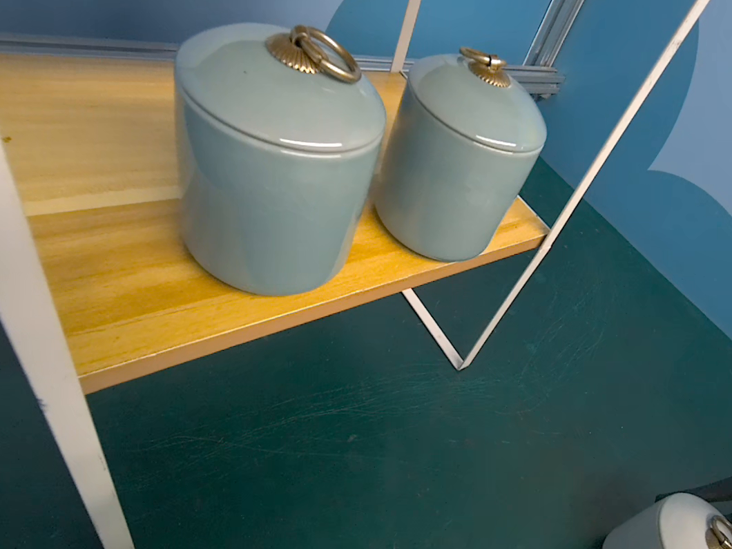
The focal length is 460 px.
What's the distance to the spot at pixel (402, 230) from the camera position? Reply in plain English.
The spot at pixel (402, 230) is at a depth of 25 cm.
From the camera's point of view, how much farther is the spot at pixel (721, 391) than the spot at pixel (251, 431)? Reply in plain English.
How much farther the spot at pixel (721, 391) is than the spot at pixel (251, 431) from the camera: 15 cm.
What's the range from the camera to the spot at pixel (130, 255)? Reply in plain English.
The depth of the spot at pixel (130, 255) is 21 cm.
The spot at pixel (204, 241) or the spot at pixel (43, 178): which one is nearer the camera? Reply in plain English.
The spot at pixel (204, 241) and the spot at pixel (43, 178) differ in depth, and the closer of them is the spot at pixel (204, 241).
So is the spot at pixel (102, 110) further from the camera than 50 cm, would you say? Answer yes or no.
No
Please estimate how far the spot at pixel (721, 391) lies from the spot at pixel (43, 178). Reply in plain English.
The Euclidean distance from the spot at pixel (721, 391) to the spot at pixel (43, 178) measures 64 cm.
